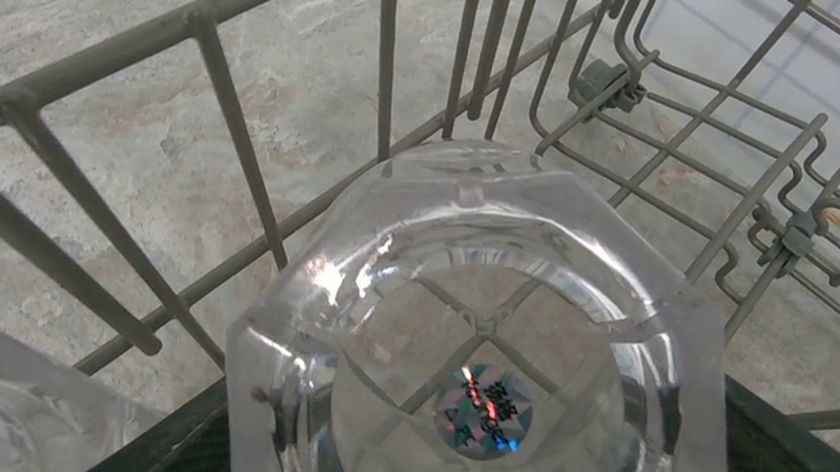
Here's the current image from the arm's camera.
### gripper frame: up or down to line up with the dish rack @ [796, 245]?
down

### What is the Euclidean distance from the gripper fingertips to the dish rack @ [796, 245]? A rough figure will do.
8 inches

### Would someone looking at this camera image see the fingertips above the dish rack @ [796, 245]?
no

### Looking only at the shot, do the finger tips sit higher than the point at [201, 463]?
yes

